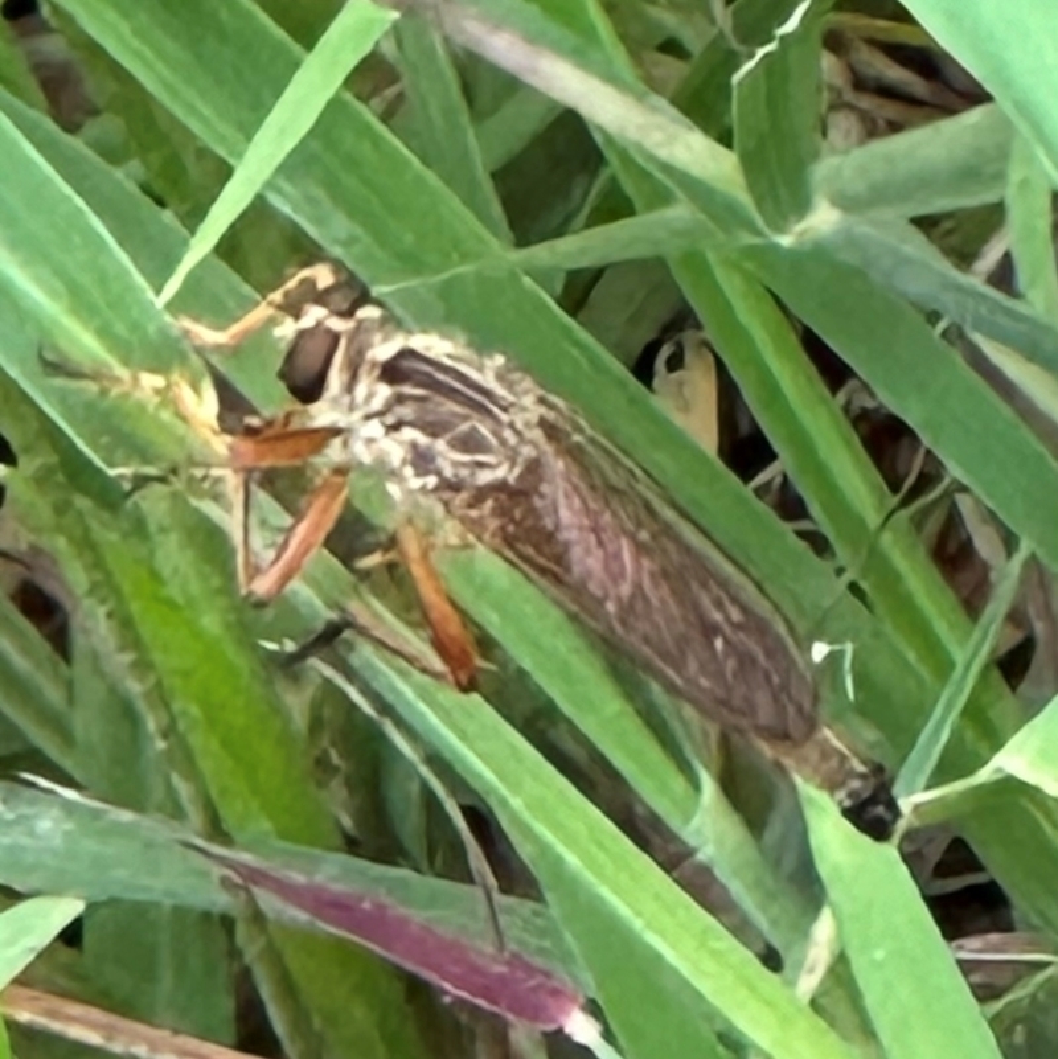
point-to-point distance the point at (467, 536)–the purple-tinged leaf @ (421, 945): 1cm
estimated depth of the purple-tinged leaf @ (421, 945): 8cm
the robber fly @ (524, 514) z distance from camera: 8cm
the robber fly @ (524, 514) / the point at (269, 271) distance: 1cm
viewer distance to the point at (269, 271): 9cm
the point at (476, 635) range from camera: 8cm
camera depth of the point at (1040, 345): 8cm
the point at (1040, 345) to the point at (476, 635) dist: 2cm
